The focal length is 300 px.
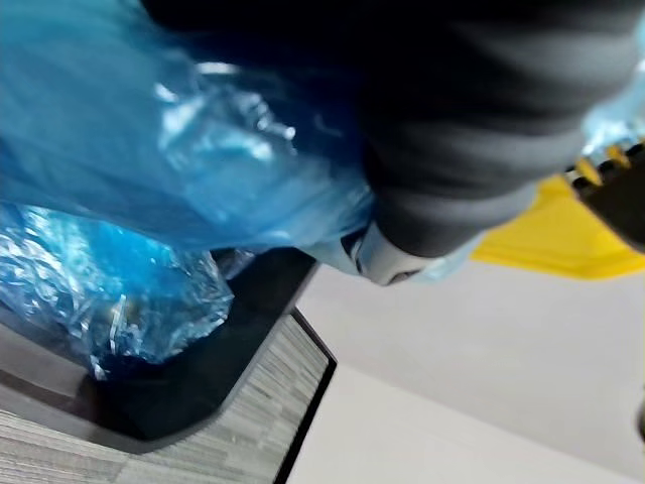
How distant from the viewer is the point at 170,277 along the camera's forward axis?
11.36 inches

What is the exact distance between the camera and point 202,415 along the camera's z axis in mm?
238

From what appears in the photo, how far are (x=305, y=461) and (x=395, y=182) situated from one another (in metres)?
1.240

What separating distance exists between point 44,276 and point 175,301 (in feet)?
0.316

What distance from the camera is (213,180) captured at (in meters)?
0.079

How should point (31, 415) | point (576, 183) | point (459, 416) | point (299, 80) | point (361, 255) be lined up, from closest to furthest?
point (299, 80), point (361, 255), point (31, 415), point (576, 183), point (459, 416)

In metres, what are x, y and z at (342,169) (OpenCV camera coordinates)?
(0.003, -0.021, 0.081)

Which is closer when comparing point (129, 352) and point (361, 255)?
point (361, 255)

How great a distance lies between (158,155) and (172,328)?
0.250 metres

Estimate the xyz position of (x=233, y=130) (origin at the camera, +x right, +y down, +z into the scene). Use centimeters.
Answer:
(-2.4, -2.8, 7.2)

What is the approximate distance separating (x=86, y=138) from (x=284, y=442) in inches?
48.16

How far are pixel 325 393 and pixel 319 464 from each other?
0.223m

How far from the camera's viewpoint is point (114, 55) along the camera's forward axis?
6.1 centimetres

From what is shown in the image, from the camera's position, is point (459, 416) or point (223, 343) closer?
point (223, 343)

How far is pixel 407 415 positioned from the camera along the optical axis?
1046 millimetres

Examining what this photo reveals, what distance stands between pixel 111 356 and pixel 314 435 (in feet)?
3.375

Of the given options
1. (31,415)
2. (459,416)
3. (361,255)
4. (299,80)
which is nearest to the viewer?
(299,80)

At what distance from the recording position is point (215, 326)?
30.8 cm

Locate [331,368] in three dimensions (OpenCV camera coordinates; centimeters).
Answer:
(-0.4, 47.9, 122.0)

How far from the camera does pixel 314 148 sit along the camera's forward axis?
0.077m

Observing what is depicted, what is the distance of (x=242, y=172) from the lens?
7.9cm

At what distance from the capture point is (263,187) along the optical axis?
8.2 centimetres

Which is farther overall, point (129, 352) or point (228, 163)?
point (129, 352)
